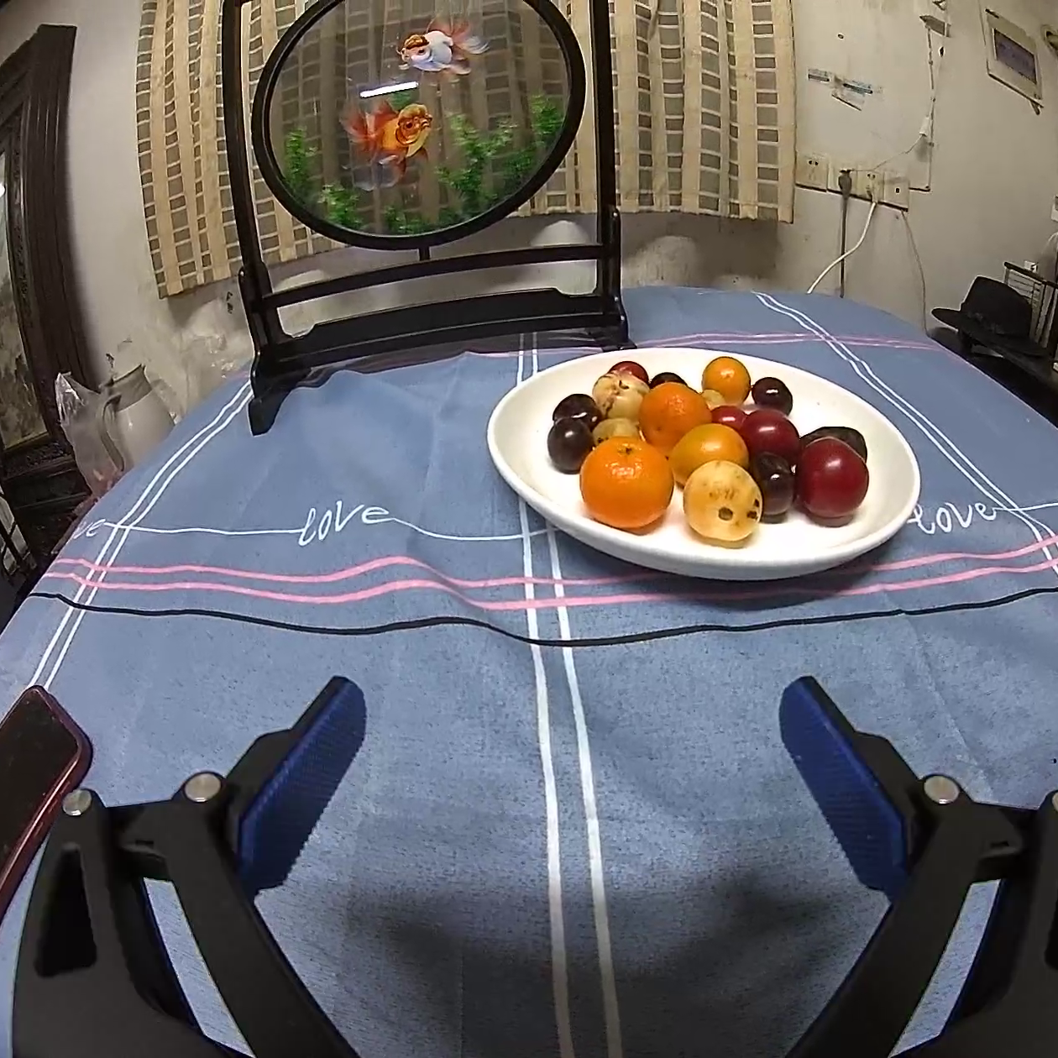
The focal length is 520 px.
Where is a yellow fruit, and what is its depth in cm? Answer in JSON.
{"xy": [721, 498], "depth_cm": 22.5}
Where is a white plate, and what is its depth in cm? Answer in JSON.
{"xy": [805, 555], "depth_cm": 19.1}
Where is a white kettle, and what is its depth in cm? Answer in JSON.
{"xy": [133, 418], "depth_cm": 66.1}
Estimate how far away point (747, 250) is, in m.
1.002
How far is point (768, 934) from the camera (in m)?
0.111
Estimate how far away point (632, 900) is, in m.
0.126
